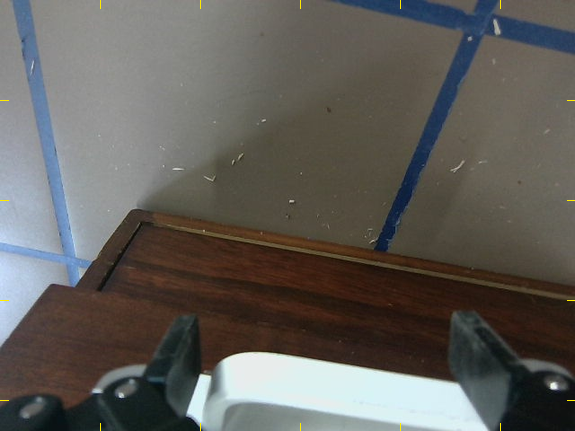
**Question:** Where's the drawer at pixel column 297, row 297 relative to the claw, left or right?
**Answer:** Left

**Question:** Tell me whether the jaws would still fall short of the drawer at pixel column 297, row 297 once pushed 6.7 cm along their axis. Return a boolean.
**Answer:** True

